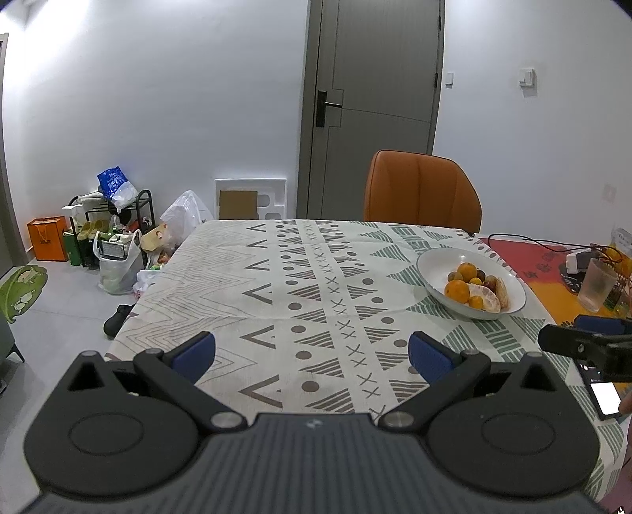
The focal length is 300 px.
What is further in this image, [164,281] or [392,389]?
[164,281]

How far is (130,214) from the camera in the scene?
5.493 ft

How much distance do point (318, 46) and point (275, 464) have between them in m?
1.95

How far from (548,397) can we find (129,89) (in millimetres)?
2184

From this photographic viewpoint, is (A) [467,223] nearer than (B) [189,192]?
Yes

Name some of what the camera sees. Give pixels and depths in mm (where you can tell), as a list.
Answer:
- plastic cup [599, 285]
- orange chair [423, 192]: 983 mm
- rack [143, 200]: 1700 mm

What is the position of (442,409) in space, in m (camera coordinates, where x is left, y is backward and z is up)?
(-0.033, -0.063, -0.037)

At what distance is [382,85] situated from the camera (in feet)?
5.20

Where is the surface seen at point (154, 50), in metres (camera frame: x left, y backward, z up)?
(1.010, -1.291, 1.356)

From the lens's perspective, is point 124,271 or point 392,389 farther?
point 124,271

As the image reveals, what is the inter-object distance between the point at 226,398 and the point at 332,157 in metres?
1.75

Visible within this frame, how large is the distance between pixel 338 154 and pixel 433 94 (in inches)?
31.72

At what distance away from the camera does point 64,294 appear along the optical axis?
57.06 inches

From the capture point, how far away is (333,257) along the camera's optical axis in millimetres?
546

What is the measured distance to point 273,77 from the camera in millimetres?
1509

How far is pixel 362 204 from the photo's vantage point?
1966 mm

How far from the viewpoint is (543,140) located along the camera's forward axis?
2.794ft

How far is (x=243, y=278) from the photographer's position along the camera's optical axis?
46.3cm
